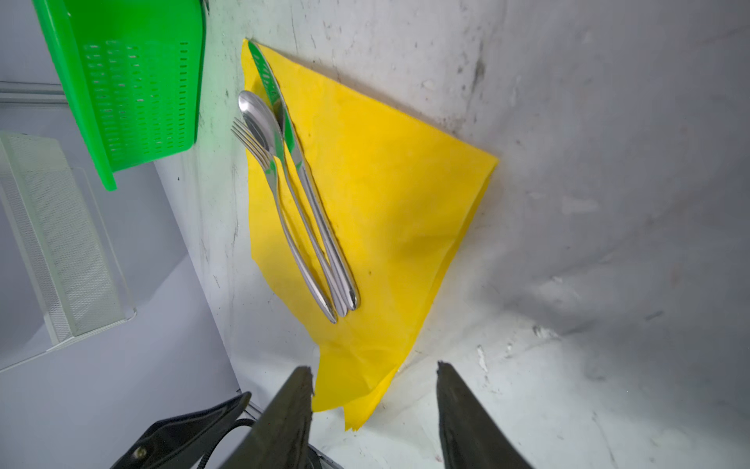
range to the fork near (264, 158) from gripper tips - 177 mm.
